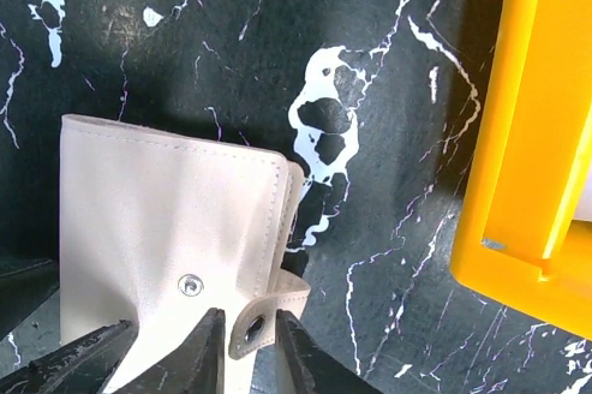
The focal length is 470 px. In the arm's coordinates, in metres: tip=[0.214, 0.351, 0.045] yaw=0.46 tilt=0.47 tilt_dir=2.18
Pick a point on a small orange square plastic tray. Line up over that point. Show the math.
Small orange square plastic tray: pixel (560, 269)
Where the gripper would land: (252, 320)
Error right in the image ~ 0.086 m
Error up in the image ~ 0.024 m
Image right, in the arm's axes = (cos(yaw), sin(yaw)) = (cos(0.46), sin(0.46)) = (0.896, 0.444)
Image up, in the arm's axes = (-sin(yaw), cos(yaw)) = (-0.444, 0.896)
Move = error right * image right + error up * image up = 0.086 * (0.896, 0.444) + 0.024 * (-0.444, 0.896) = (0.066, 0.060) m
New position = tip + move = (0.214, 0.351) + (0.066, 0.060) = (0.280, 0.411) m
Distance to move = sqrt(0.066**2 + 0.060**2) = 0.089 m
Already lined up (within 0.02 m)? 0.089 >= 0.02, so no
